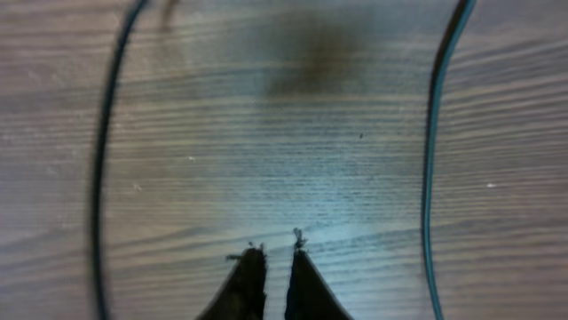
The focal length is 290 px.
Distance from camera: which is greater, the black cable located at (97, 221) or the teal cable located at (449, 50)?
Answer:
the black cable
